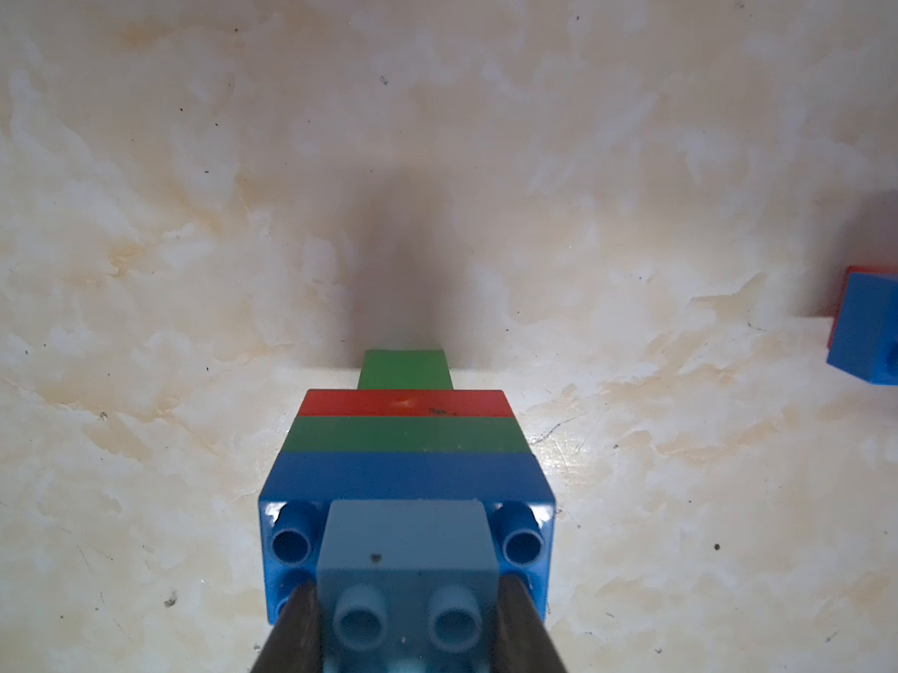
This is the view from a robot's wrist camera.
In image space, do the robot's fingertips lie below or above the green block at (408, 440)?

Below.

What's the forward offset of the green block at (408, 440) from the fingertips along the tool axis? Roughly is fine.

Approx. 4 centimetres.

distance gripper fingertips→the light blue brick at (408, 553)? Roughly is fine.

roughly 2 centimetres

